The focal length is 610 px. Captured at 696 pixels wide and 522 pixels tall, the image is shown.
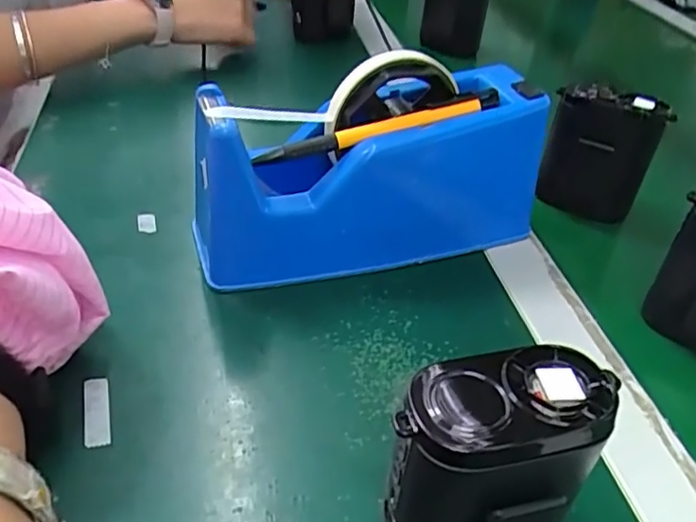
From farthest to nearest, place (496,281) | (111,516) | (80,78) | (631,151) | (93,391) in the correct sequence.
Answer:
(80,78)
(631,151)
(496,281)
(93,391)
(111,516)

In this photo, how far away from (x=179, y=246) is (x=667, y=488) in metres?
0.28

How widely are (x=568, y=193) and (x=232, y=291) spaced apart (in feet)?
0.83

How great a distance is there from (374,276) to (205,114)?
13.0 cm

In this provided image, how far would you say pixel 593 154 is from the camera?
0.42 metres

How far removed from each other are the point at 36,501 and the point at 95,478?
0.169 feet

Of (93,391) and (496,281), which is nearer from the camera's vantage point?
(93,391)

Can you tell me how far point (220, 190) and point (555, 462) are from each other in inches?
8.80

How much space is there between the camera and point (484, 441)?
183mm

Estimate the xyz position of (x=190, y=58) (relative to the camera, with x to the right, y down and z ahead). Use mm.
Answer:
(-161, -208, 626)

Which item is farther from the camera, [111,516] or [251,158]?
[251,158]

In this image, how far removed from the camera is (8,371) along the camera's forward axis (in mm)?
232

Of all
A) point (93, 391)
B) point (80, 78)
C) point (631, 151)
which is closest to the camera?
point (93, 391)

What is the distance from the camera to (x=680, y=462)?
0.899ft

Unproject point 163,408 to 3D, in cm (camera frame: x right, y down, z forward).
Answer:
(-8.4, 6.7, 27.8)

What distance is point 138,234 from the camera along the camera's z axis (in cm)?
37.6

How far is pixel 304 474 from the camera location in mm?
255

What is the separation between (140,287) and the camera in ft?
1.11

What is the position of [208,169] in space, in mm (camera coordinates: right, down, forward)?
(-74, -49, 326)

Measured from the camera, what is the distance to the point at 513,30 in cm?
123.9

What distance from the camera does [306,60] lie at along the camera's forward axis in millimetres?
727

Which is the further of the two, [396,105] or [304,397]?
[396,105]

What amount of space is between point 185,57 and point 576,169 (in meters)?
0.41
